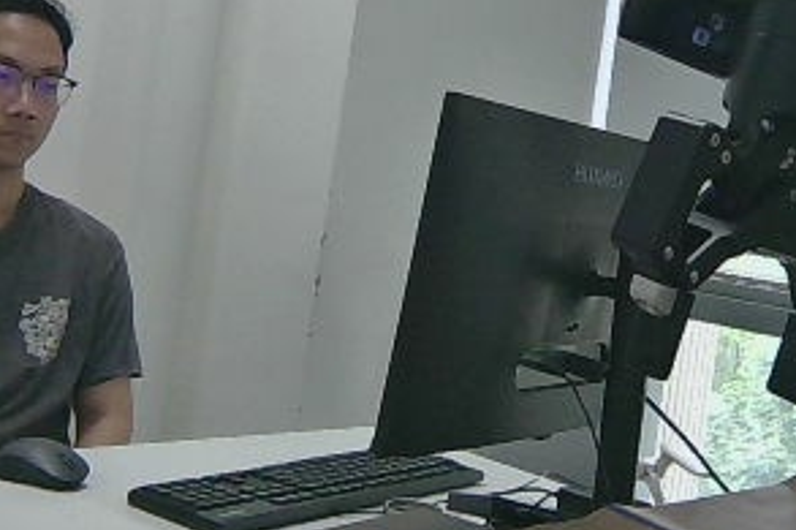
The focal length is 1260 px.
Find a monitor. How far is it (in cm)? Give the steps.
Location: (509, 289)
Endpoints: (484, 447), (536, 116)
Apparent span = sqrt((536 - 484)^2 + (447 - 116)^2) = 335 px
True span: about 31.1 cm
Depth = focal length * true span / apparent span = 1260 * 31.1 / 335 = 117.0 cm
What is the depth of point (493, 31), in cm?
269.2
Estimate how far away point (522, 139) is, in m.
1.148
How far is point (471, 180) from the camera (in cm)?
108.7
